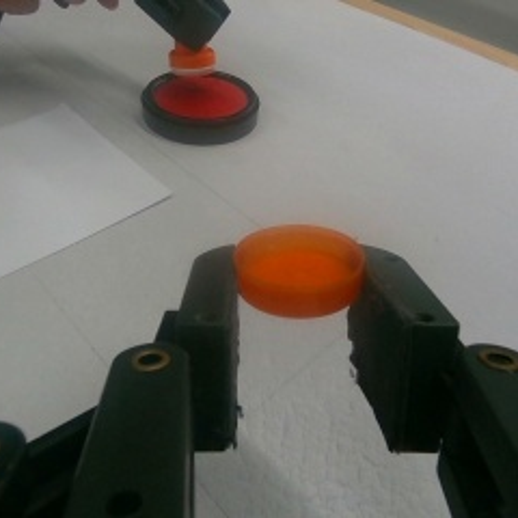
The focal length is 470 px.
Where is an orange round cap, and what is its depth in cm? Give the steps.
Location: (298, 266)
Edges: (238, 271), (363, 271)
Apparent span = 363 - 238 = 125 px
True span ≈ 2.2 cm
Depth = focal length * true span / apparent span = 470 * 2.2 / 125 = 8.3 cm
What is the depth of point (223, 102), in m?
0.270
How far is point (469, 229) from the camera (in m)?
0.229
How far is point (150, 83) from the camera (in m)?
0.280
